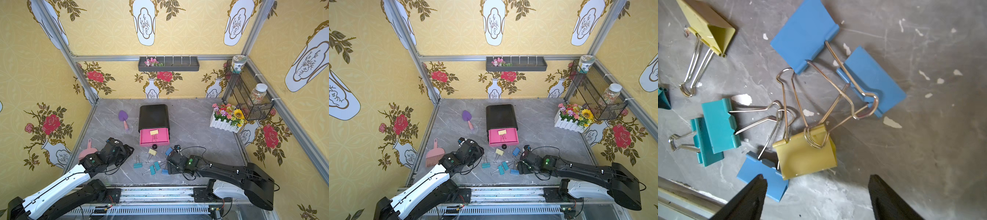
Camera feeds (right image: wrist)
Q1. How far do the fingertips need to slide left or right to match up with the loose yellow clip seen at (805, 155)? Give it in cm. Count right as positive.
A1. -1.0

Q2. How far is the loose yellow clip seen at (805, 155) beyond where the jaws currently end, along the gripper axis? Give it in cm.
A2. 1.7

